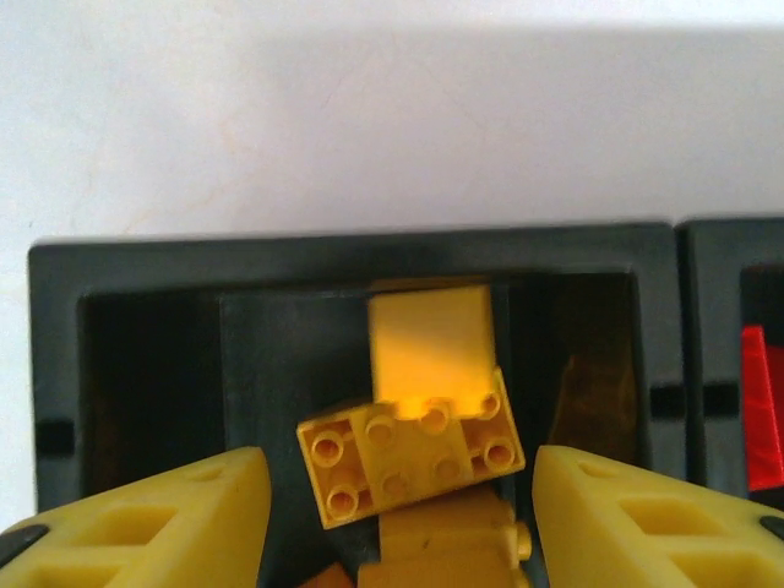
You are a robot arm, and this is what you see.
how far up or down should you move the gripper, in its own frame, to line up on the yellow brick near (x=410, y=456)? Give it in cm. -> Shift 2.7 centimeters down.
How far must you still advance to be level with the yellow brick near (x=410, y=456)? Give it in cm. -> 3.2 centimeters more.
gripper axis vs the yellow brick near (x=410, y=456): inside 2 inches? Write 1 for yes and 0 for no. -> 1
